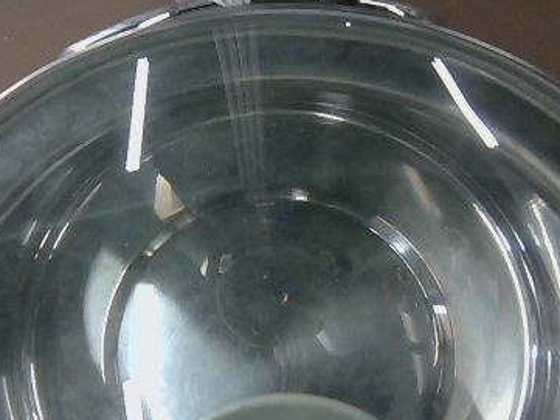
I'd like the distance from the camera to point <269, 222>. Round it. 11 in.
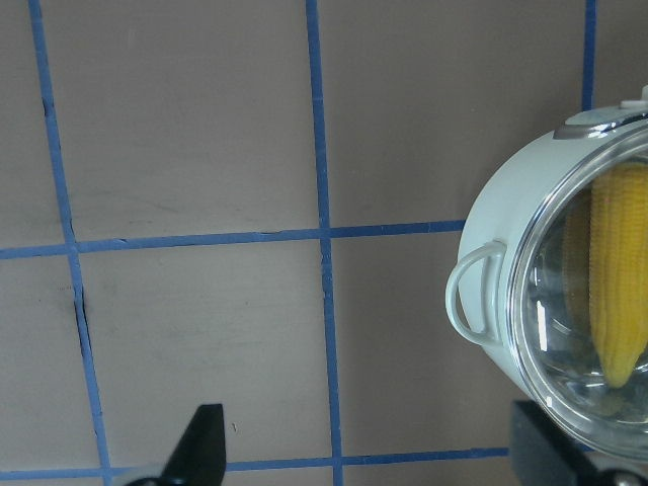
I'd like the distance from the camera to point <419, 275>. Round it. 17 in.
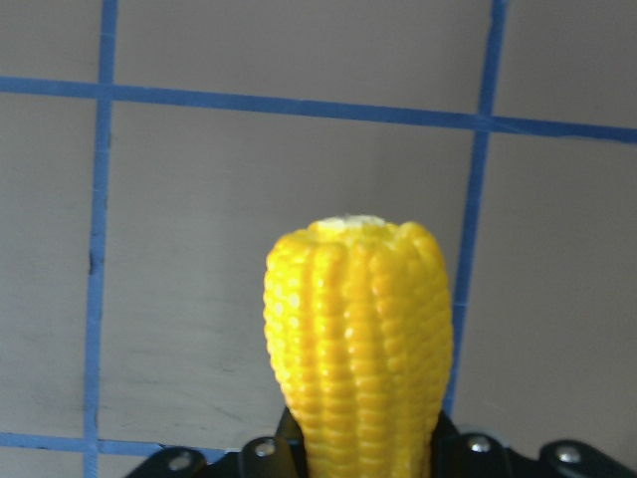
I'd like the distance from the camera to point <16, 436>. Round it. 12 in.
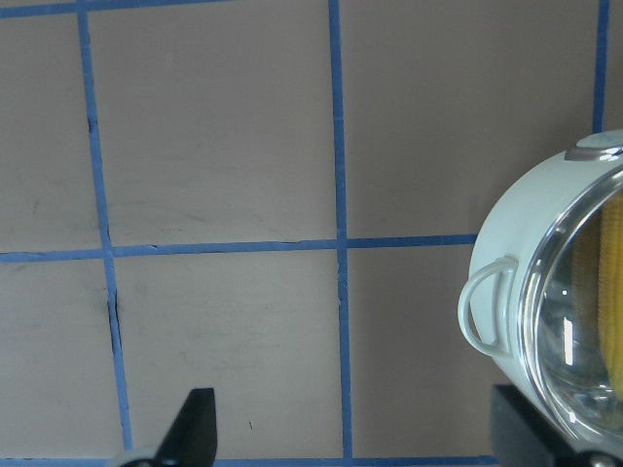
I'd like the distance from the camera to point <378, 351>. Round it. 18 in.
